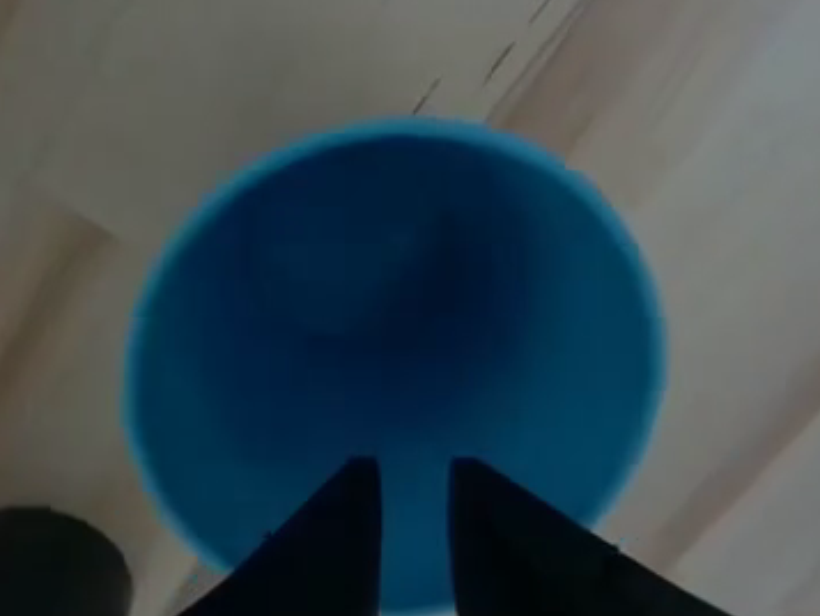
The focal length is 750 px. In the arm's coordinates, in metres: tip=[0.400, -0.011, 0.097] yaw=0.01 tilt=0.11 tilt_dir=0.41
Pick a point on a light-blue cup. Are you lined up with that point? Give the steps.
Light-blue cup: pixel (398, 313)
Going straight down, the gripper lands at: (350, 333)
Error right in the picture ~ 0.013 m
Error up in the picture ~ 0.005 m
Picture right, in the arm's axes = (cos(yaw), sin(yaw)) = (cos(0.01), sin(0.01)) = (1.000, 0.010)
Picture up, in the arm's axes = (-sin(yaw), cos(yaw)) = (-0.010, 1.000)
Move = error right * picture right + error up * picture up = 0.013 * (1.000, 0.010) + 0.005 * (-0.010, 1.000) = (0.013, 0.005) m
New position = tip + move = (0.400, -0.011) + (0.013, 0.005) = (0.413, -0.006) m
Length of the move = sqrt(0.013**2 + 0.005**2) = 0.014 m
Lined up (within 0.02 m)? 0.014 < 0.02, so yes
